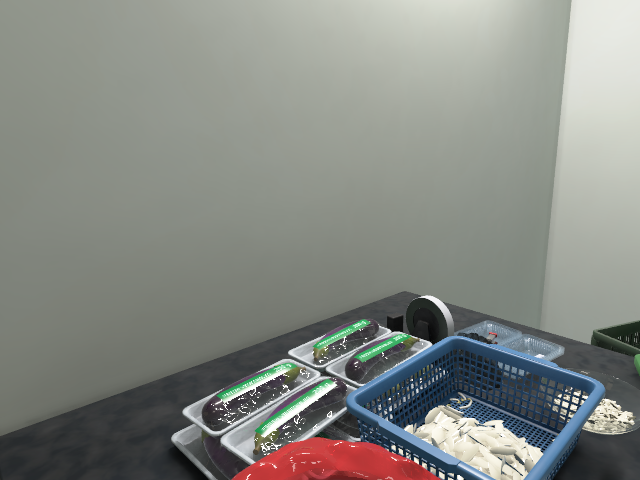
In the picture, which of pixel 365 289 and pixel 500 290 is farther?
pixel 500 290

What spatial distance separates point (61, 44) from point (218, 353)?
2.436ft

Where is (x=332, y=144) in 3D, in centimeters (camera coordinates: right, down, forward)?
(3.6, -27.3, 125.6)

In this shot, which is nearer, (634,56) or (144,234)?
(144,234)

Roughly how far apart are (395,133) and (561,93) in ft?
4.377

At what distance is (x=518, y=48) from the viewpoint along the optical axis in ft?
6.166

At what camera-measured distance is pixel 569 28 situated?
2.180 m

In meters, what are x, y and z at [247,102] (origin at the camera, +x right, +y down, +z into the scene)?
(-0.174, -0.331, 1.056)

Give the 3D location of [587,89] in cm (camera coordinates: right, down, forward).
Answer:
(131.7, -74.1, 216.1)

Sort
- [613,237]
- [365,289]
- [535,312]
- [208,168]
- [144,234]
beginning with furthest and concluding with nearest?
[535,312] → [613,237] → [365,289] → [208,168] → [144,234]

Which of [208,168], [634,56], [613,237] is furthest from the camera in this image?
[613,237]

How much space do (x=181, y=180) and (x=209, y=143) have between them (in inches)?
4.29

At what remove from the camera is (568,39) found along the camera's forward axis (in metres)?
2.190

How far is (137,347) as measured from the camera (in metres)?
0.965

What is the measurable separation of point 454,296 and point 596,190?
40.23 inches

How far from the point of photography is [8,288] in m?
0.791

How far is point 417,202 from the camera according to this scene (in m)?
1.565

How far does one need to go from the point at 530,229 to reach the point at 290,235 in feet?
5.068

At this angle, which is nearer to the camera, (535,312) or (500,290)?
(500,290)

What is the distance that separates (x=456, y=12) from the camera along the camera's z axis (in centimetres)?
155.2

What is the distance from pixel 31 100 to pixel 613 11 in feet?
7.869

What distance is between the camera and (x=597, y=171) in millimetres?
2182

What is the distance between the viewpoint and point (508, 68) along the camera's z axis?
184.9 centimetres
